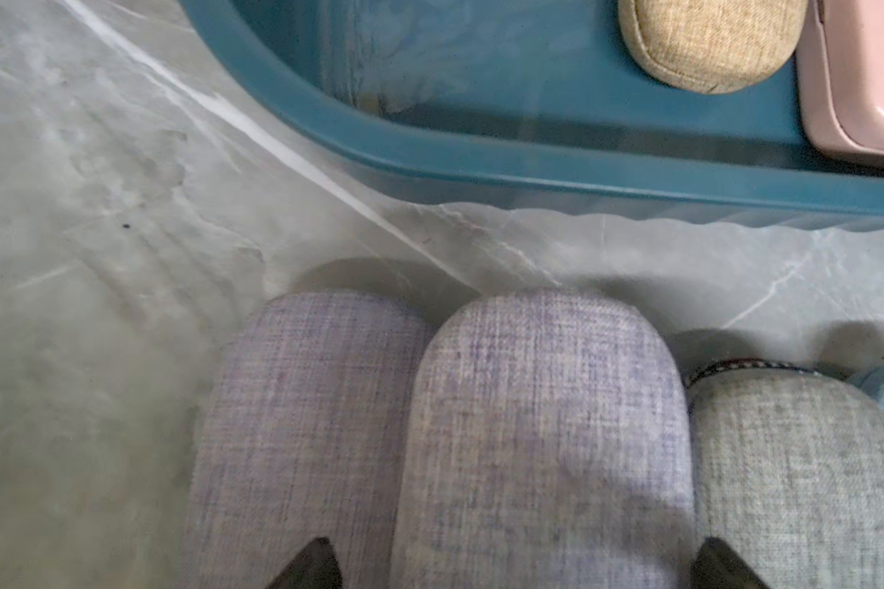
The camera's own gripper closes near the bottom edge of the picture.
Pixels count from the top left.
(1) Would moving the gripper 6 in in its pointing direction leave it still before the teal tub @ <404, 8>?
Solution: no
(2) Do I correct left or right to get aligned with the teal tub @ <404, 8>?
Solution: left
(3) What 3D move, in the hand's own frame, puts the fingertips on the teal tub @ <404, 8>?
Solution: left: 1.4 in, up: 3.8 in and forward: 4.9 in
